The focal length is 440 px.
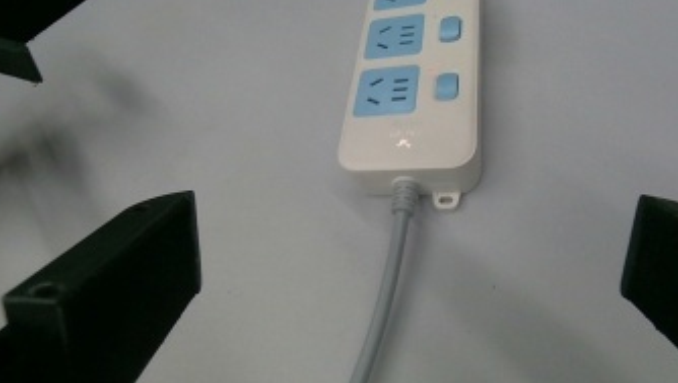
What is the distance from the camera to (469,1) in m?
0.252

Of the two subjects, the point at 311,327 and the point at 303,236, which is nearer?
the point at 311,327

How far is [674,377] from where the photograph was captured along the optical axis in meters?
0.159

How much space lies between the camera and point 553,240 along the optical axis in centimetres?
19.8

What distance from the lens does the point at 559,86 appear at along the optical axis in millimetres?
236

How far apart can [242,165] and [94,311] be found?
0.755 ft

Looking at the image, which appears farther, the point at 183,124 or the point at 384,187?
the point at 183,124

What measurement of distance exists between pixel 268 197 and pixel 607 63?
8.17 inches

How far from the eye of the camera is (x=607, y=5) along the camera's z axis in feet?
0.821

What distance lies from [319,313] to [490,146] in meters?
0.125

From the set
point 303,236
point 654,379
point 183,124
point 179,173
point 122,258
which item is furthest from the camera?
point 183,124

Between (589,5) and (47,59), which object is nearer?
(589,5)

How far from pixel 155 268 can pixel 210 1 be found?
388 millimetres

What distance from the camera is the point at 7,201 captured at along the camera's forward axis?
0.359 m

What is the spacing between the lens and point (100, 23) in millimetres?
454

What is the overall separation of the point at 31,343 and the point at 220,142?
0.257 m

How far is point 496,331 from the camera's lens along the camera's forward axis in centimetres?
18.9

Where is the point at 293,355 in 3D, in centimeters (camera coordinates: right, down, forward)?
(-2.2, 7.9, 21.7)

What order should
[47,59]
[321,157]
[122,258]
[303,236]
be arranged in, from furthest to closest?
[47,59] → [321,157] → [303,236] → [122,258]

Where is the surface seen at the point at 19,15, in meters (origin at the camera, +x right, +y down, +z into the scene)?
(-0.371, -0.206, 0.523)

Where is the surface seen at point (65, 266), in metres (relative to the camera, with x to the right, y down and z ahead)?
(-0.040, 0.011, 0.067)

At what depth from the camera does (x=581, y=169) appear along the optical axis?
0.685 feet

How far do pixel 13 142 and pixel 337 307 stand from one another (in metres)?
0.349
